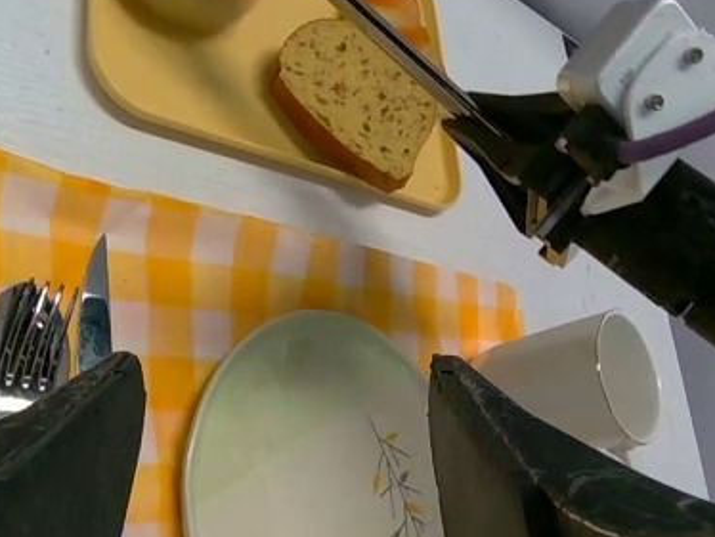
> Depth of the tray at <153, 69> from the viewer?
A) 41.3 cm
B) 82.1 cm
A) 41.3 cm
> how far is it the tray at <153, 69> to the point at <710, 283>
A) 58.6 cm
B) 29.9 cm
B) 29.9 cm
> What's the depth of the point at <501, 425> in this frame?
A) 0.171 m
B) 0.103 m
B) 0.103 m
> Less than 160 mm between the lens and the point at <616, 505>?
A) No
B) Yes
B) Yes
